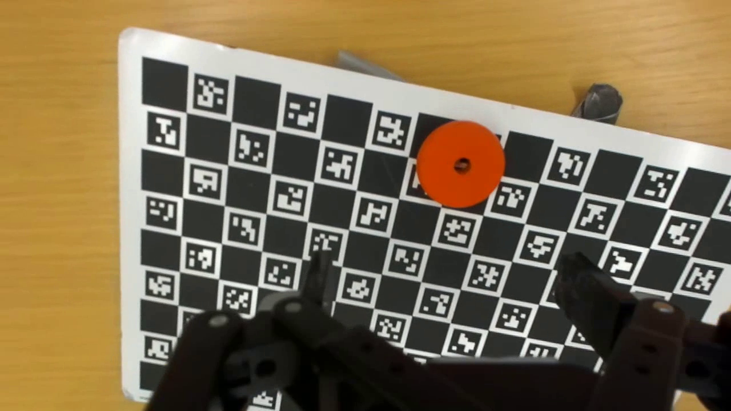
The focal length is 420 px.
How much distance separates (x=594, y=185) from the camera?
186 millimetres

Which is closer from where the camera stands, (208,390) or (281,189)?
(208,390)

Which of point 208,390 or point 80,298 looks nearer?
point 208,390

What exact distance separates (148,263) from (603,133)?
22.1cm

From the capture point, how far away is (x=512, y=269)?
202 millimetres

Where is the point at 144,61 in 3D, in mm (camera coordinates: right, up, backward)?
(-95, 62, -178)

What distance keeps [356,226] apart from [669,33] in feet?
0.540

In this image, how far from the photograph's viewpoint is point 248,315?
8.58 inches

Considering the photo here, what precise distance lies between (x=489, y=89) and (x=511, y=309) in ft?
0.355

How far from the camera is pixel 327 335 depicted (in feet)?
0.320

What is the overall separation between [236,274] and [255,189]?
4.7 cm

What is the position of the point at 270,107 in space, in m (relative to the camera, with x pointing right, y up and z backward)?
(-0.042, 0.044, -0.182)

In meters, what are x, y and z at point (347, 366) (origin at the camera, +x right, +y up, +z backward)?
(-0.004, -0.032, -0.086)

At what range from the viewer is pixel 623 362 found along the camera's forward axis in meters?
0.087

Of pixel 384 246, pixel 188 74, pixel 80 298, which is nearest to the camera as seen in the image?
pixel 188 74

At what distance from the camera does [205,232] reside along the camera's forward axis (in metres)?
0.203

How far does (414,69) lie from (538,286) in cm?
12.0

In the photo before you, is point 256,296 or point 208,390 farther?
point 256,296

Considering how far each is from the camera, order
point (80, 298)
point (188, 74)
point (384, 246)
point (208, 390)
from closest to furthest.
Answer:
1. point (208, 390)
2. point (188, 74)
3. point (384, 246)
4. point (80, 298)

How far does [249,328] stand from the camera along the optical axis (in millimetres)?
112

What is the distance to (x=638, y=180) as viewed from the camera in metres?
0.185

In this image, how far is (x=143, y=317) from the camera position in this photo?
0.727ft

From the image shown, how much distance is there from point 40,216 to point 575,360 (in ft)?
0.950
